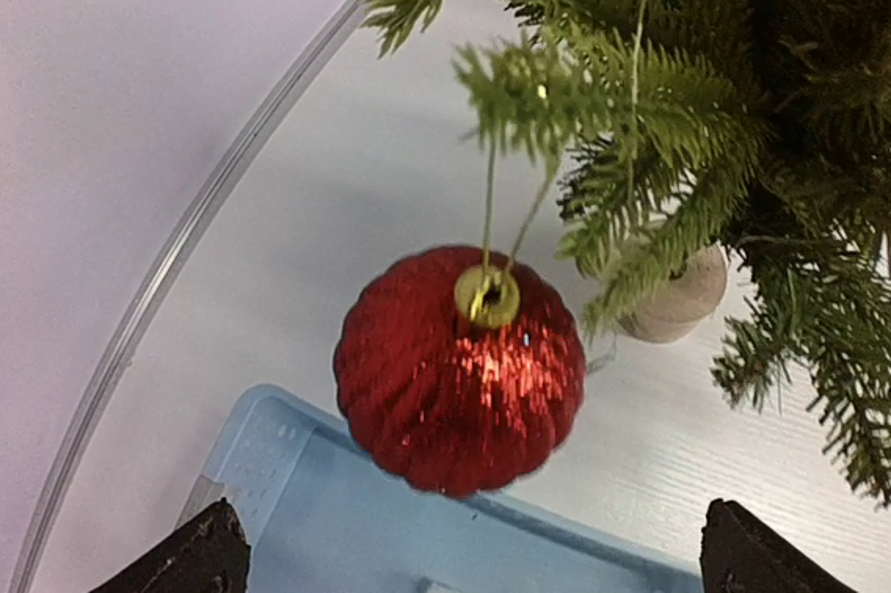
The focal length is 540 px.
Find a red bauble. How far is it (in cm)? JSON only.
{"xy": [458, 407], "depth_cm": 9.9}
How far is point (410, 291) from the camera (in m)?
0.104
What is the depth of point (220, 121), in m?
0.442
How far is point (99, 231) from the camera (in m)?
0.348
